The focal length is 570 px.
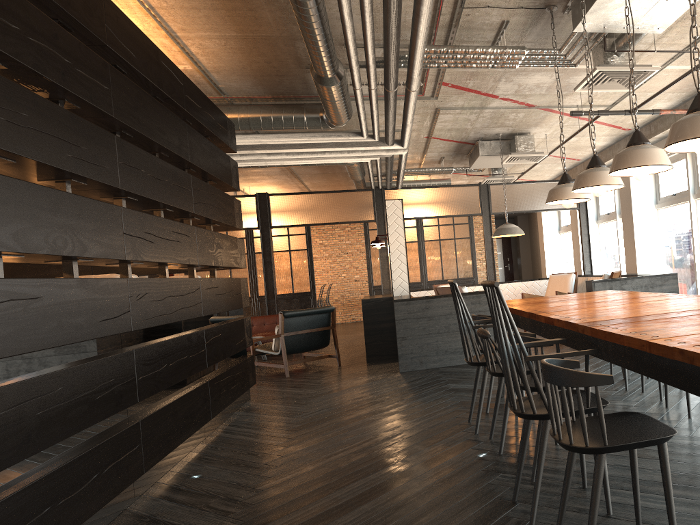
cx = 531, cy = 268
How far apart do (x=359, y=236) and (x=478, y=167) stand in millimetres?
6264

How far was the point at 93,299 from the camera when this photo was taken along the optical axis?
2.70 meters

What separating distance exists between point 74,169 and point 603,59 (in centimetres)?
397

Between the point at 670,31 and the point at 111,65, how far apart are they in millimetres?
4264

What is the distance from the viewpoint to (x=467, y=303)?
6.61 metres

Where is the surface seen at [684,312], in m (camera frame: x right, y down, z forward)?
(0.75, 0.22, 2.75)

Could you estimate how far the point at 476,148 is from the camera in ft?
30.0

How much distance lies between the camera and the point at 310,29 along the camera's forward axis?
381 centimetres

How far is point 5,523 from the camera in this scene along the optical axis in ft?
6.50

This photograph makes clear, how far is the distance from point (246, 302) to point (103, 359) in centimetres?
294

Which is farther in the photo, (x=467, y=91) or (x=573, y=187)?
(x=467, y=91)

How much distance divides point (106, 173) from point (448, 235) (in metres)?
8.90

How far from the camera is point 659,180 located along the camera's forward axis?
9.55 meters

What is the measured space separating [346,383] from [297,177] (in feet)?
19.6

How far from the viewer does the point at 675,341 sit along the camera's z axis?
74.0 inches

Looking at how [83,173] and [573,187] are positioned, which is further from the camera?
[573,187]

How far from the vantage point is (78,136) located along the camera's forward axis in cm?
268

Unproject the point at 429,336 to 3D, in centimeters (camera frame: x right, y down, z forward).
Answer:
(-115, 78, 649)

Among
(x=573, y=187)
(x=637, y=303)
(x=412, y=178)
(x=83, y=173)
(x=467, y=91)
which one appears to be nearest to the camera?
(x=83, y=173)

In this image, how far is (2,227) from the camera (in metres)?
2.09

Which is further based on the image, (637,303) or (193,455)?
(193,455)

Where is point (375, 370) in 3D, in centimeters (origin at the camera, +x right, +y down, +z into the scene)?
(-183, 121, 674)

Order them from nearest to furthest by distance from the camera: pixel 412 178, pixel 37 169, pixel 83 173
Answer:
pixel 37 169, pixel 83 173, pixel 412 178
